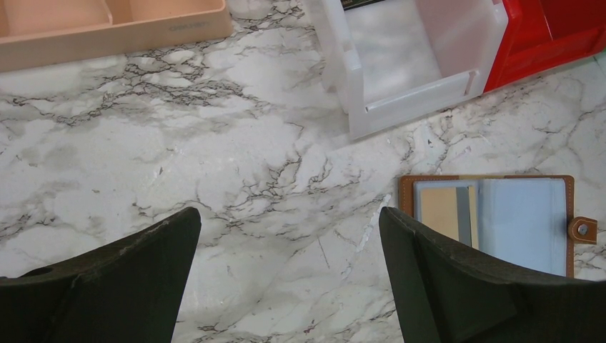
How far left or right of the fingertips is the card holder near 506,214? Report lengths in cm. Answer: It comes to 19.0 cm right.
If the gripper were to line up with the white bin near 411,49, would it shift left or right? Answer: Going by the photo, right.
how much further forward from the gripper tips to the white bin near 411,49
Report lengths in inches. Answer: 7.4 in from the fingertips.
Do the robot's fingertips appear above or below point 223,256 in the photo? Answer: The robot's fingertips appear above point 223,256 in the photo.
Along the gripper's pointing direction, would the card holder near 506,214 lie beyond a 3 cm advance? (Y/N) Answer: Y
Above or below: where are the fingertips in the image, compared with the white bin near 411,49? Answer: In the image, the fingertips are below the white bin near 411,49.
